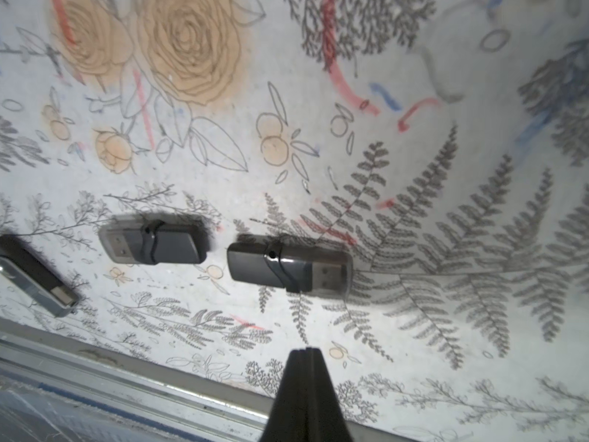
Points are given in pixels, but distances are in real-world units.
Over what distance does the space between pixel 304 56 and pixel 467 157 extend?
2.34 inches

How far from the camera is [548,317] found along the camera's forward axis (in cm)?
9.2

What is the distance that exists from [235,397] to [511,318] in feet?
0.555

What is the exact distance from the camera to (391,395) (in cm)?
13.2

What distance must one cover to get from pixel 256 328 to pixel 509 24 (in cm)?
14.8

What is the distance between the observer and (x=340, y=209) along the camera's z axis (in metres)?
0.095

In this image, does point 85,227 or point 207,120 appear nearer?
point 207,120

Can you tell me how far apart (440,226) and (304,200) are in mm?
51

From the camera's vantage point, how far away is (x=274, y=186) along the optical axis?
9.8cm

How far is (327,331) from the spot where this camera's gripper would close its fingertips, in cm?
3.2

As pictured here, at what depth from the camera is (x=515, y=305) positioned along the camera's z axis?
93 millimetres

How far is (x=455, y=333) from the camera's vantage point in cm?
10.5

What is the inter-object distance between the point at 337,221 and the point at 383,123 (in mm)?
37

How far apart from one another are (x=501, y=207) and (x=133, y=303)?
0.622 ft

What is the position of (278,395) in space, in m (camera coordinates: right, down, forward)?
(-0.004, 0.046, 0.070)

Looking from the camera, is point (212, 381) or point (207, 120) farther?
point (212, 381)

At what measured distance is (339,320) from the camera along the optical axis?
0.391 feet

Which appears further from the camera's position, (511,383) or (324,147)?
(511,383)

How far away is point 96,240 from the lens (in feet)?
0.454

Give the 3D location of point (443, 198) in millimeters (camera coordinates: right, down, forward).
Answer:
(52, -7, 84)

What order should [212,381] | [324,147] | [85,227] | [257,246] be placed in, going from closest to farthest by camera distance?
[324,147]
[257,246]
[85,227]
[212,381]

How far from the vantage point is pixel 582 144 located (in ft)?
0.221

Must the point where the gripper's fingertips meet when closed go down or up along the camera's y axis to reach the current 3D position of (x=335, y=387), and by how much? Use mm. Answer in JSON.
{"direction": "down", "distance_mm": 38}

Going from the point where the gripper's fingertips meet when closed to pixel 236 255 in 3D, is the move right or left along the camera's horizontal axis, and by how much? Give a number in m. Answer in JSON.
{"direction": "left", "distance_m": 0.029}

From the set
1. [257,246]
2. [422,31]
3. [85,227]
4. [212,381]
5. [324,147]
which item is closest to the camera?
[422,31]

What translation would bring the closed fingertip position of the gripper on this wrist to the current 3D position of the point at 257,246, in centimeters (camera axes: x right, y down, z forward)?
(-2.0, -4.0, 1.3)

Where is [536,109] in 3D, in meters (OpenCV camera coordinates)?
(0.069, -0.029, 0.067)
